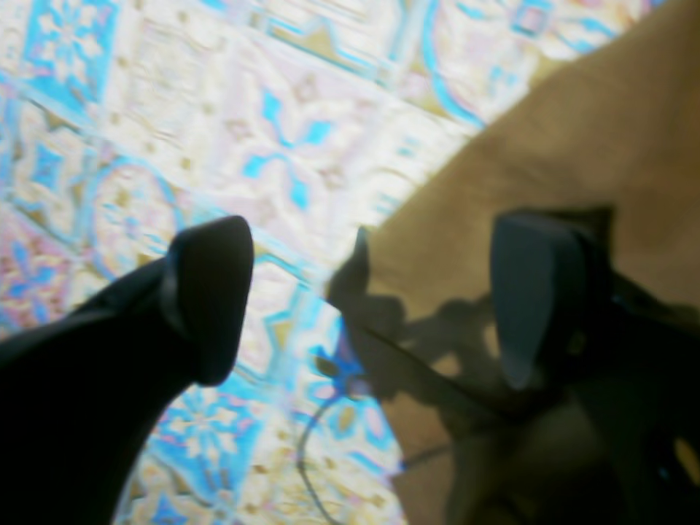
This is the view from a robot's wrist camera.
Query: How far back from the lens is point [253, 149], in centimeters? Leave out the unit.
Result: 21.9
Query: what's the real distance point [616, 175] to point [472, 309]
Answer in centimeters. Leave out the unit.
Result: 7.9
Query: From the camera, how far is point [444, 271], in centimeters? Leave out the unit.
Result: 17.8
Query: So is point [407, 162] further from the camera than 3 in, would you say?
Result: Yes.
